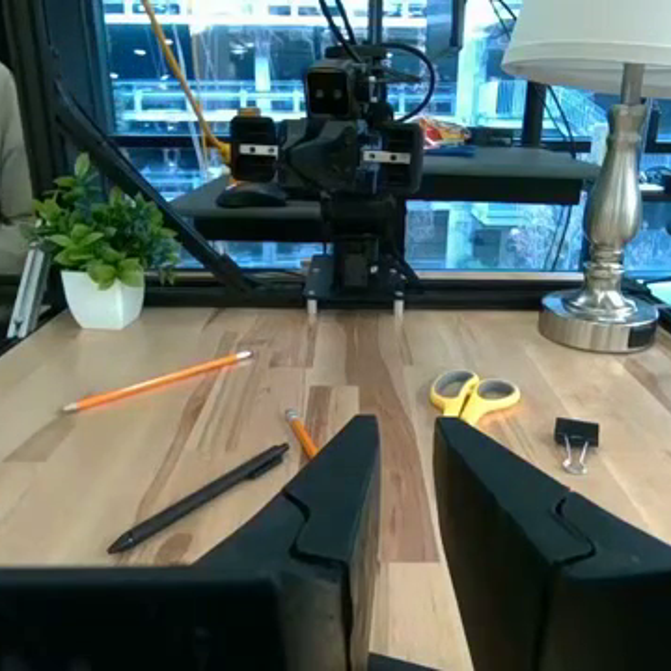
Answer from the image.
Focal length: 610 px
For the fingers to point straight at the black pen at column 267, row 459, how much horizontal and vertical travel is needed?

0.075 m left, then 0.175 m down

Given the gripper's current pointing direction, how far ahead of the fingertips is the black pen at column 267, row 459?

0.278 m

